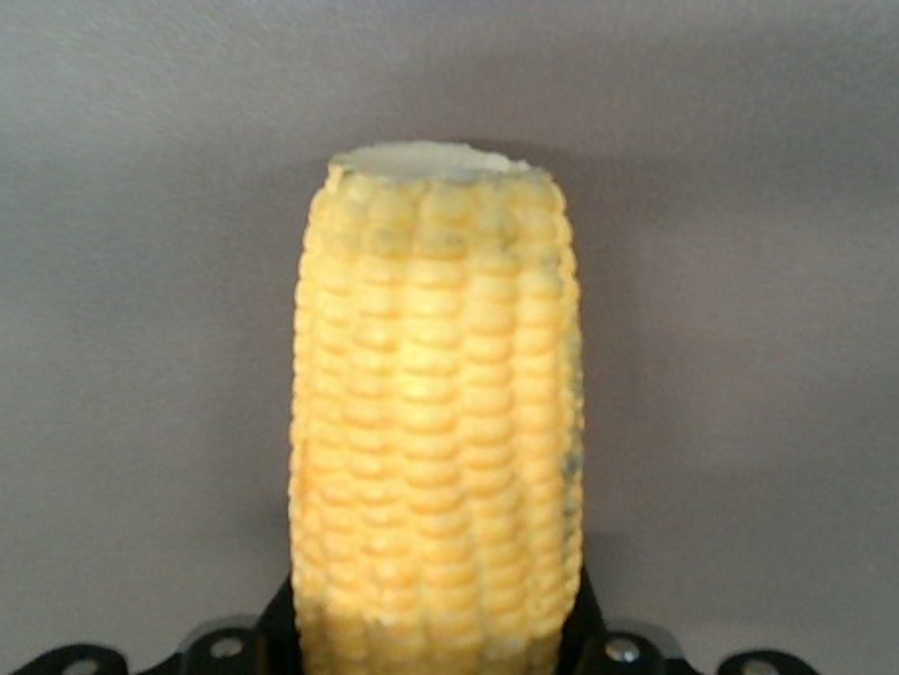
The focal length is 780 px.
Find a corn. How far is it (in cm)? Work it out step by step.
Position in the image: (439, 391)
Opposite edges: (291, 461), (579, 461)
Size in the image = 579 - 291 = 288 px
Real size ≈ 4.4 cm
Distance = focal length · real size / size in the image = 780 · 4.4 / 288 = 11.9 cm
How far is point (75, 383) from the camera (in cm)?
15.5
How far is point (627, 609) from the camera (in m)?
0.165
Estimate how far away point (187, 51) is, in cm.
13.4
